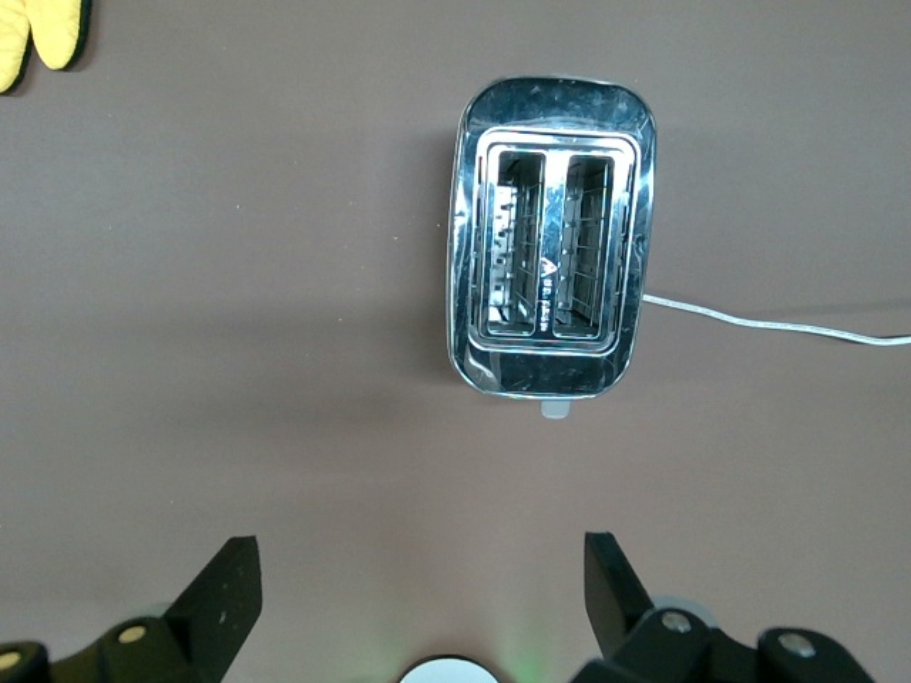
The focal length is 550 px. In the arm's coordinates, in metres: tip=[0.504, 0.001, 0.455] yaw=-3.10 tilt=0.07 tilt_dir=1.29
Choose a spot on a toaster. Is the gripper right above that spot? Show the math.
Toaster: at (554, 278)
Going straight down, the gripper lands at: (450, 352)
Offset right in the image ≈ 0.083 m
Offset up in the image ≈ 0.059 m
Image right, in the arm's axes = (cos(yaw), sin(yaw)) = (cos(-3.10), sin(-3.10)) = (-0.999, -0.042)
Image up, in the arm's axes = (-sin(yaw), cos(yaw)) = (0.042, -0.999)
Move = offset right × image right + offset up × image up = 0.083 × (-0.999, -0.042) + 0.059 × (0.042, -0.999) = (-0.080, -0.062) m
Target = tip + move = (0.504, 0.001) + (-0.080, -0.062) = (0.424, -0.061) m
Distance to move = √((-0.080)² + (-0.062)²) = 0.101 m
Lined up (within 0.02 m)? 0.101 ≥ 0.02, so no
